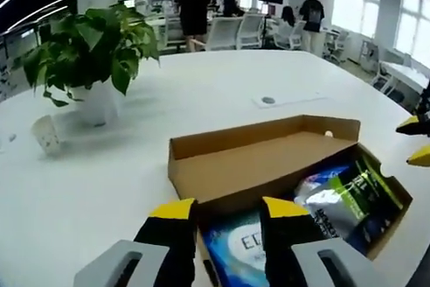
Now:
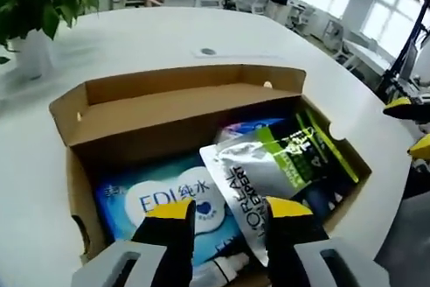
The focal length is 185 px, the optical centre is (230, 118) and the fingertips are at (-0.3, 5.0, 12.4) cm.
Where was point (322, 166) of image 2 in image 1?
[376, 200]
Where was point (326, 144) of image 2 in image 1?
[378, 182]
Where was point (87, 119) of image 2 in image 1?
[186, 176]
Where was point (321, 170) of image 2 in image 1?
[375, 203]
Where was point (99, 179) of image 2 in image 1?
[206, 226]
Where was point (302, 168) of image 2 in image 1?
[362, 204]
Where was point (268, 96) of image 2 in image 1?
[333, 148]
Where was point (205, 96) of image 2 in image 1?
[279, 148]
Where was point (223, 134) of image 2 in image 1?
[305, 184]
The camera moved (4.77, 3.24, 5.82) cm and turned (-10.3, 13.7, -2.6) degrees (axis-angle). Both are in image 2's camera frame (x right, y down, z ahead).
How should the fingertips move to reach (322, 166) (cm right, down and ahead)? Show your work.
Match in image 1: (376, 200)
Lens distortion: too large to triangulate
Estimated depth ~ 18.6 cm
Right of the camera ~ 10.5 cm
Down from the camera ~ 5.5 cm
From the fingertips = (right, down, depth) - fingertips = (10.5, 5.5, 18.6) - (-0.3, 5.0, 12.4) = (10.8, 0.5, 6.2) cm
Would closing now pinch that exact spot? no
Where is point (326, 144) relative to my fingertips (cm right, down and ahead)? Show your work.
Match in image 1: (378, 182)
Lens distortion: too large to triangulate
Estimated depth ~ 20.9 cm
Right of the camera ~ 12.1 cm
Down from the camera ~ 3.4 cm
From the fingertips = (right, down, depth) - fingertips = (12.1, 3.4, 20.9) - (-0.3, 5.0, 12.4) = (12.4, -1.6, 8.5) cm
Would closing now pinch that exact spot? no
